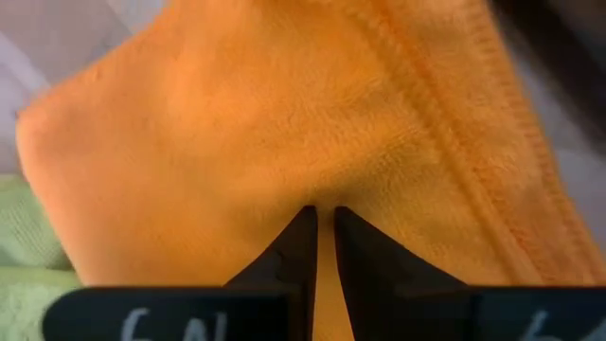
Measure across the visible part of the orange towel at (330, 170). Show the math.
True size ≈ 19.7 cm
Opposite edges: (24, 170), (556, 170)
Apparent size = 556 − 24 = 532 px
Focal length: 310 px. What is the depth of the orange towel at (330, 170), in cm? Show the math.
Distance from the camera = focal length × true size ÷ apparent size = 310 × 19.7 ÷ 532 = 11.5 cm
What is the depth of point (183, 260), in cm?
12.6
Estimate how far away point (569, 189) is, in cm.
10.2
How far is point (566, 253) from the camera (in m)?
0.100
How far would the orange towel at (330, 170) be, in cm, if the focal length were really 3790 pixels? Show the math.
Distance from the camera = focal length × true size ÷ apparent size = 3790 × 19.7 ÷ 532 = 140.3 cm
